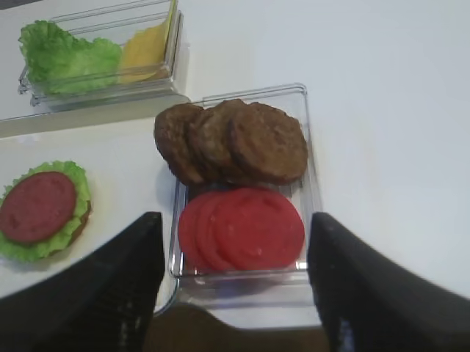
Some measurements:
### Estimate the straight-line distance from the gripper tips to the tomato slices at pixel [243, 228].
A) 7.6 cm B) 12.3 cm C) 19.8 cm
C)

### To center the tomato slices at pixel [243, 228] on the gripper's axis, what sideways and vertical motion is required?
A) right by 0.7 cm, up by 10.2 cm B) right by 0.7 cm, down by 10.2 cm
B)

